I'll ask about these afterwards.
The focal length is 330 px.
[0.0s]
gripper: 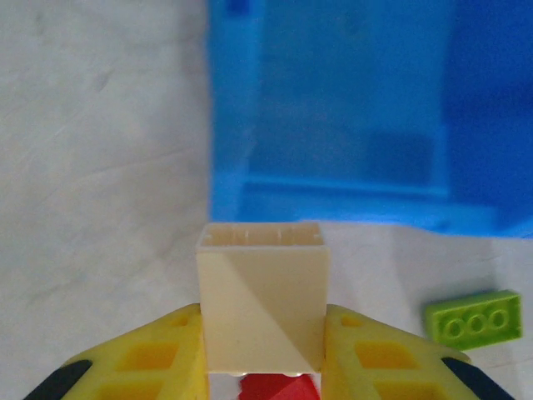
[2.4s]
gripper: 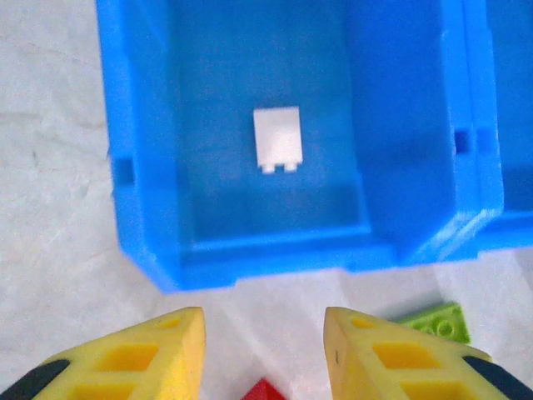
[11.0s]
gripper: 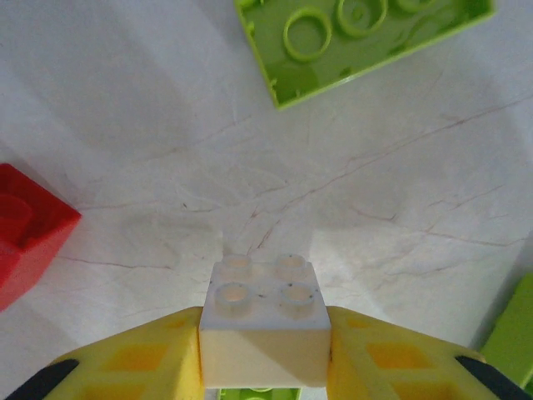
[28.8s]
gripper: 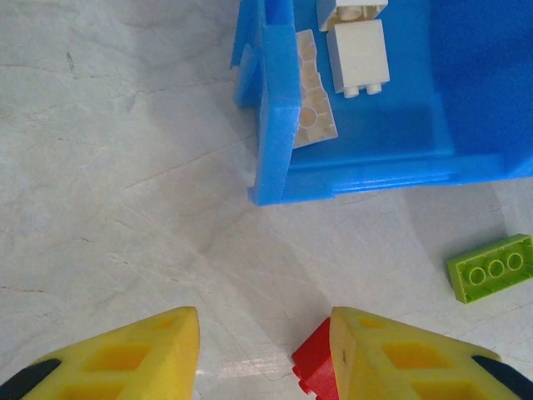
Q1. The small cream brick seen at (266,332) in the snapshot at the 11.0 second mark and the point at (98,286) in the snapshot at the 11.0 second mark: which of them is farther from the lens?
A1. the point at (98,286) in the snapshot at the 11.0 second mark

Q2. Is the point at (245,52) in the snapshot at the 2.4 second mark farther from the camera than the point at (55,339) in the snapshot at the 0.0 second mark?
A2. yes

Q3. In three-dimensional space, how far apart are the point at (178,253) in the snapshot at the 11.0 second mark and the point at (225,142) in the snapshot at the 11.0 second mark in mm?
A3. 45 millimetres

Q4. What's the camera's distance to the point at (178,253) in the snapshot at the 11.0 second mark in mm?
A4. 123 millimetres

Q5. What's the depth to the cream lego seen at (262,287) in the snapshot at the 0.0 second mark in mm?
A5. 80 millimetres

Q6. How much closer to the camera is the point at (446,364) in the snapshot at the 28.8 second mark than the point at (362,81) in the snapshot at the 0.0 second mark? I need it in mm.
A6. 136 millimetres

